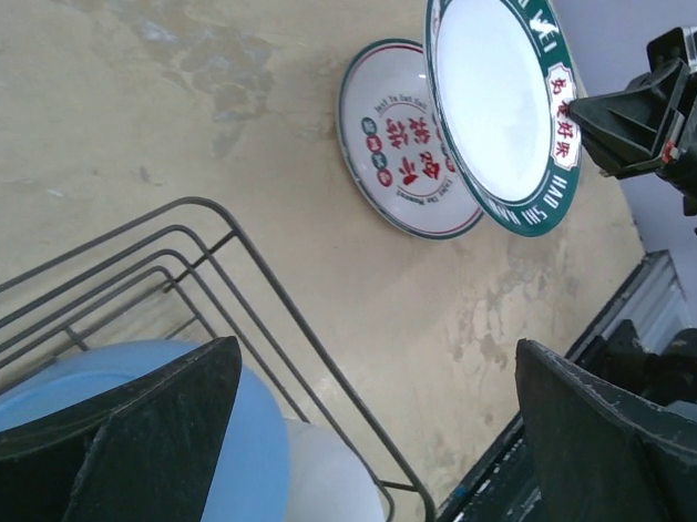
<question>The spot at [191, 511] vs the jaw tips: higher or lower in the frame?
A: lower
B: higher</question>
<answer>A</answer>
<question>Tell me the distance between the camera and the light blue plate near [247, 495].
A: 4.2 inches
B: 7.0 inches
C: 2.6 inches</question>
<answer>B</answer>
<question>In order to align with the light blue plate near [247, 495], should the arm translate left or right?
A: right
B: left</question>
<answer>B</answer>
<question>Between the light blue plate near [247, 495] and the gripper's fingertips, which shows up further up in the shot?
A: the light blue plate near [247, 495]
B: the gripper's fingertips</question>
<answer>B</answer>
